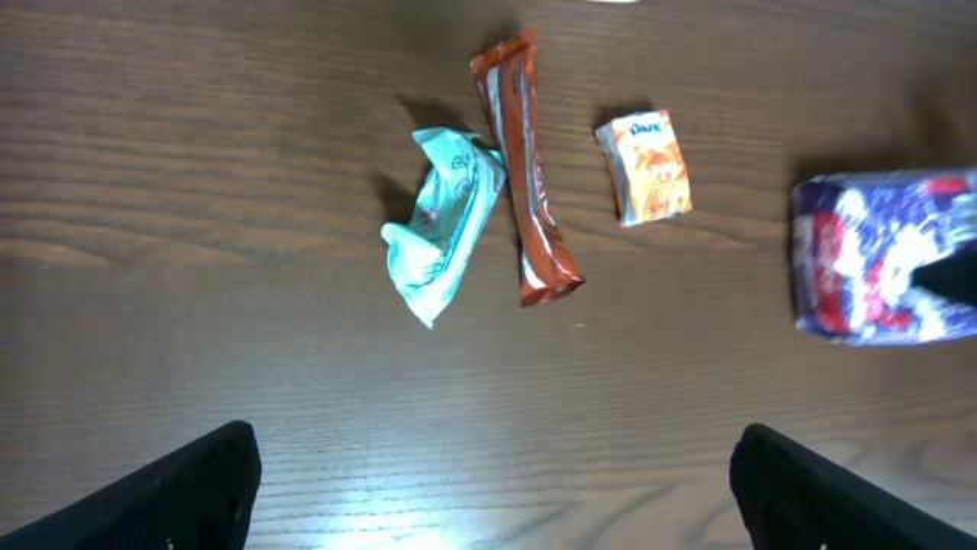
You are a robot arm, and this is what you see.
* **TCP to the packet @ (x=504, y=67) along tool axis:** 0.270 meters
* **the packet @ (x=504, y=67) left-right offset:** 0.008 meters to the right
